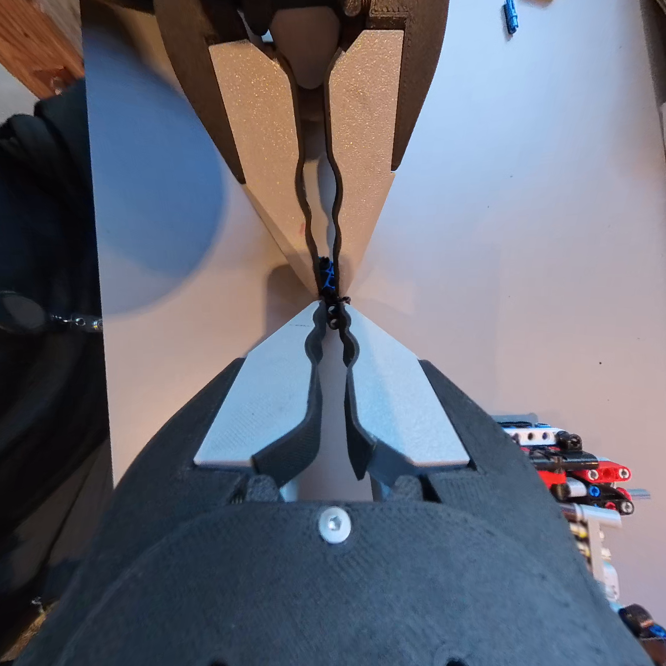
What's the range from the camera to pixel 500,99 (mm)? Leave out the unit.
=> 187
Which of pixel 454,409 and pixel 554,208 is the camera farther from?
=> pixel 554,208
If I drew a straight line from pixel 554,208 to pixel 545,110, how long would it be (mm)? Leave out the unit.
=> 69
